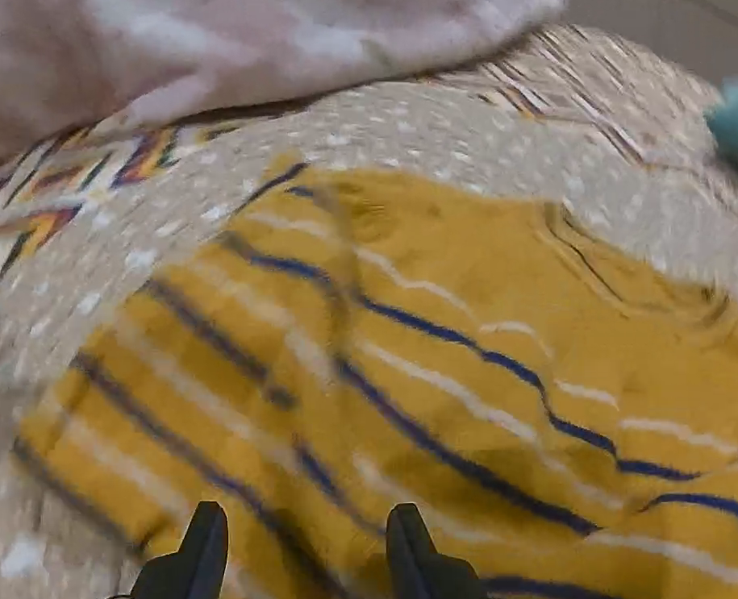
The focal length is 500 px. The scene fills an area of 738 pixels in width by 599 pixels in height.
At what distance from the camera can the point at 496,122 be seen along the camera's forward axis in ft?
1.440

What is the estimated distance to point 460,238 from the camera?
0.833ft

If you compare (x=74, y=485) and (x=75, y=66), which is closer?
(x=74, y=485)

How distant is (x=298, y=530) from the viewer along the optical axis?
0.137m

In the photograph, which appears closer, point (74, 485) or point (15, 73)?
point (74, 485)

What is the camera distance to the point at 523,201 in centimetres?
30.7

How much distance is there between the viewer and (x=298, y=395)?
159 millimetres

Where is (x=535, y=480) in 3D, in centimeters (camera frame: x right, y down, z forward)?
(5.6, 5.6, 14.7)

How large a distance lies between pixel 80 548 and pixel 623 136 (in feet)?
1.979

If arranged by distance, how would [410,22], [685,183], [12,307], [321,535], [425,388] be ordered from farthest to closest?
[410,22] > [685,183] > [12,307] > [425,388] > [321,535]

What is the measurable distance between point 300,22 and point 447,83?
0.193m

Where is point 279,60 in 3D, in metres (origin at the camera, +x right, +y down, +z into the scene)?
(-0.071, -0.215, 0.397)

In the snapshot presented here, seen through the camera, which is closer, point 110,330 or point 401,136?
point 110,330

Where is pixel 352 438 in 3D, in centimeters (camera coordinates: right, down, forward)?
(-0.5, 4.4, 15.4)

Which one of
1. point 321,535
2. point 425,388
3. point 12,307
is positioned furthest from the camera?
point 12,307

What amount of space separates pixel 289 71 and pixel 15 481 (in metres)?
0.386

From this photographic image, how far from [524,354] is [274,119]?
308mm

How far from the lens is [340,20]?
44.5 centimetres

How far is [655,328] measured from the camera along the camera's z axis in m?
0.222

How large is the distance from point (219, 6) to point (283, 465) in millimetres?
382

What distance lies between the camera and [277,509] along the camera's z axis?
14.1 centimetres

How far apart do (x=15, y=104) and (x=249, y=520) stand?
0.423 metres

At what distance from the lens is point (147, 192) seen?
0.993 feet
